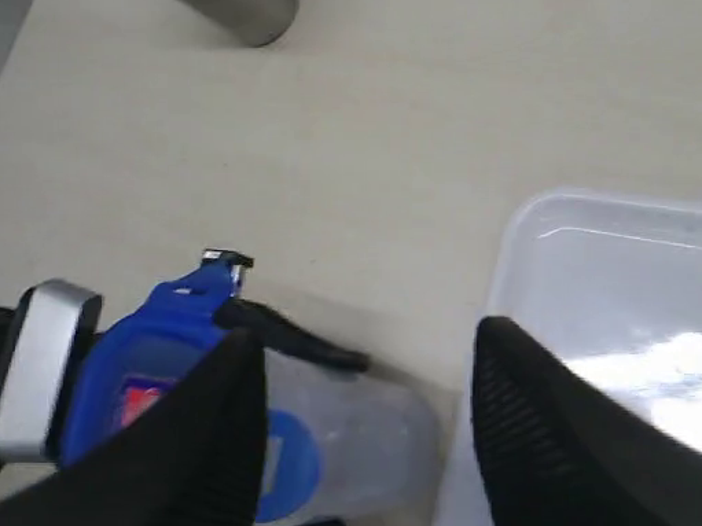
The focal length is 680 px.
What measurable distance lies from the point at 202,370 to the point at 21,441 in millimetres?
210

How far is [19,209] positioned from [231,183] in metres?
0.253

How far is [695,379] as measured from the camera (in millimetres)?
319

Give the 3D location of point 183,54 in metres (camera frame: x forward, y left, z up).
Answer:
(0.574, 0.145, 0.180)

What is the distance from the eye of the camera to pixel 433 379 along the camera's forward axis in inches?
15.06

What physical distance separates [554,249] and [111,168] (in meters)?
0.387

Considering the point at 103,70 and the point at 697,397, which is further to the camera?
the point at 103,70

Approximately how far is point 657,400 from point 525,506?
26.6cm

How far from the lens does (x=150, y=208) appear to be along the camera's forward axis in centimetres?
53.9

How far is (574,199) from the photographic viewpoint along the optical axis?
364 millimetres

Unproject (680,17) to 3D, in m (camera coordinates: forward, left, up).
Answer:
(0.369, -0.181, 0.135)

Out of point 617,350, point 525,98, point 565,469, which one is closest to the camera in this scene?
point 565,469

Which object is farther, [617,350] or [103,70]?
[103,70]

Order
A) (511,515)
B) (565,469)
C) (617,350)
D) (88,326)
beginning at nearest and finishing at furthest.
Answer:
1. (565,469)
2. (511,515)
3. (88,326)
4. (617,350)

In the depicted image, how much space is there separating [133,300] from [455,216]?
262 mm

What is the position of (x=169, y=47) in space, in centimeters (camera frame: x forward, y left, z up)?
(58.7, 16.0, 19.1)

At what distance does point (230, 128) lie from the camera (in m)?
0.519

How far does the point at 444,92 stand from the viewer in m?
0.431

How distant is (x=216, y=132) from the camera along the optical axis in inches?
20.70

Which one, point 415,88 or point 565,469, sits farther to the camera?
point 415,88

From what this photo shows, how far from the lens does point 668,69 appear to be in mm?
364

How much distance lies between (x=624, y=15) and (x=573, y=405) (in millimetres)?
363

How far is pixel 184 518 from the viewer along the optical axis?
6.7 cm
